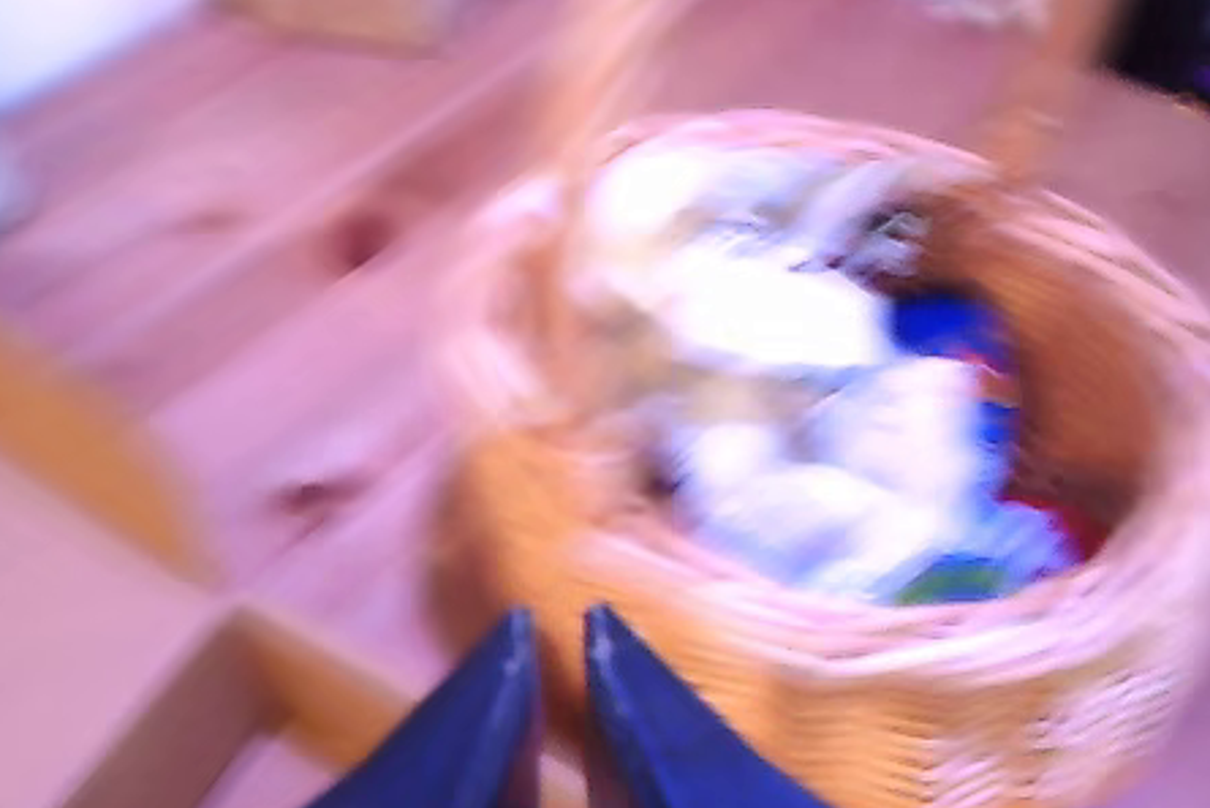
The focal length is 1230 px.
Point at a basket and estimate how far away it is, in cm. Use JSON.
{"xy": [961, 730], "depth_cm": 29.5}
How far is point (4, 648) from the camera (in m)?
0.34
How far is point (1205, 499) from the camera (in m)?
0.29
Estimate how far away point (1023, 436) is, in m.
0.41
